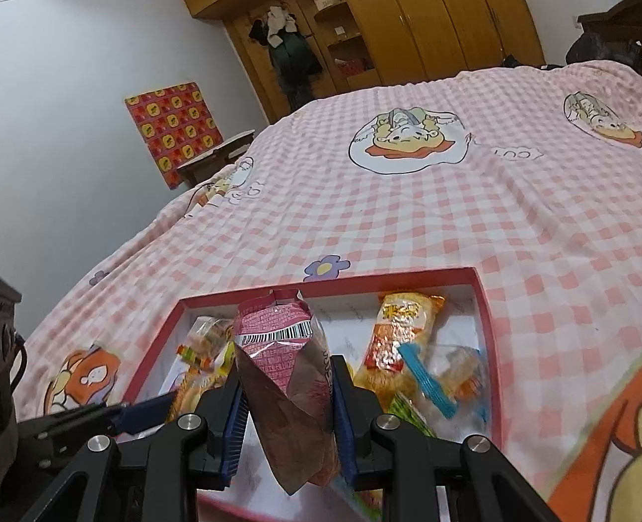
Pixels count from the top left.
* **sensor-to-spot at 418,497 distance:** 4.7 centimetres
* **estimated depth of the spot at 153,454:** 5.4 centimetres
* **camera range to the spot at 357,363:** 20.6 centimetres
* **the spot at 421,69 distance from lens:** 220.6 centimetres
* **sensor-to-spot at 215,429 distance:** 6.9 centimetres
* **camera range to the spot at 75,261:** 129.3 centimetres
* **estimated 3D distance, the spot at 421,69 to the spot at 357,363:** 281.2 centimetres
